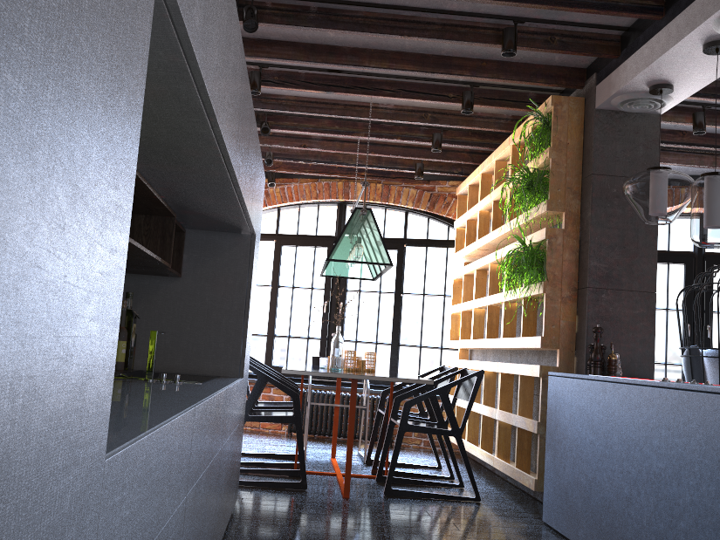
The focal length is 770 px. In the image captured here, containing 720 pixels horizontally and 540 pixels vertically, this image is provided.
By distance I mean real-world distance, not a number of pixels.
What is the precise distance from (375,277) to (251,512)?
2.57 m

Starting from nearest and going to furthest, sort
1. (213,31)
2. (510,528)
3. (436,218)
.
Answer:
1. (213,31)
2. (510,528)
3. (436,218)

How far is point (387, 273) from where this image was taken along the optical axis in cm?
4544

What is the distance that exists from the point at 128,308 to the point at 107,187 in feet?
9.36

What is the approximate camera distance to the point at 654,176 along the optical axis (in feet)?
13.2

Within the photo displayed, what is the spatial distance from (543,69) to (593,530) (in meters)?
2.72

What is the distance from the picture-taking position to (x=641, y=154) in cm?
464

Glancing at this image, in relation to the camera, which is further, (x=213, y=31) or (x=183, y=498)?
(x=183, y=498)

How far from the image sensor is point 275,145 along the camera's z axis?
673 cm

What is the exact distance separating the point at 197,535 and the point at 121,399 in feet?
1.81

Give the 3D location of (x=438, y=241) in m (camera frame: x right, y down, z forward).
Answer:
(0.79, -0.29, 7.83)

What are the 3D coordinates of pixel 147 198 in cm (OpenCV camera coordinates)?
(-83, -28, 297)

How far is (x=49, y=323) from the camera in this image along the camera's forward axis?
2.42 feet

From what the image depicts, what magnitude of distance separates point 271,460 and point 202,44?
4.78 m

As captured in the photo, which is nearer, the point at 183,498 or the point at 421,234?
the point at 183,498

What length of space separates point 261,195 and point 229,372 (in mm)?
946

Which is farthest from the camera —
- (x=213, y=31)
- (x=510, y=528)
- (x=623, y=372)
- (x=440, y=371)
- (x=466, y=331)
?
(x=466, y=331)

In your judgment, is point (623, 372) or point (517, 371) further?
point (517, 371)

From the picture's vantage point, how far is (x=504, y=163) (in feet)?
20.2

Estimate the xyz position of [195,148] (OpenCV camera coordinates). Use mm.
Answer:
(-478, -353, 2233)

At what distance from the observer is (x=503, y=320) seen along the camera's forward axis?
5.57m

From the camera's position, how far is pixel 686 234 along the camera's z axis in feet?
140

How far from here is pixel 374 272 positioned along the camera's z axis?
20.3 ft
